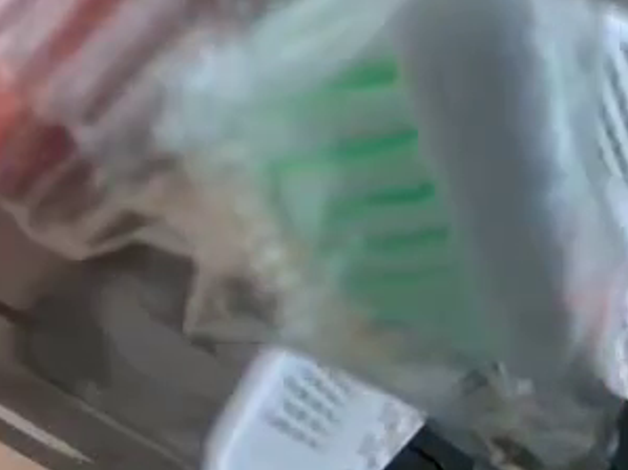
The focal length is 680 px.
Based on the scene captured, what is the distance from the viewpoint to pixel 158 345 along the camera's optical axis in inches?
11.43

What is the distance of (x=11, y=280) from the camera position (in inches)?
12.37

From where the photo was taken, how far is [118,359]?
291 millimetres

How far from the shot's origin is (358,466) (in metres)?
0.251

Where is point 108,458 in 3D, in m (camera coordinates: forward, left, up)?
(0.275, 0.077, -0.086)

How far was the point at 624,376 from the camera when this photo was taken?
9.58 inches

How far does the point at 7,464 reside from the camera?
28.2cm

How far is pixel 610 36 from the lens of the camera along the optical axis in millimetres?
217

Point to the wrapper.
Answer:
(513, 458)

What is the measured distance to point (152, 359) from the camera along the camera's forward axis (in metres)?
0.288

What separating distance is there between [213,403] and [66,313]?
2.95 inches

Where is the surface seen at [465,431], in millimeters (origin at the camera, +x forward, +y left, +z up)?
(75, -17, -23)

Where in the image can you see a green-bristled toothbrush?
(408, 185)
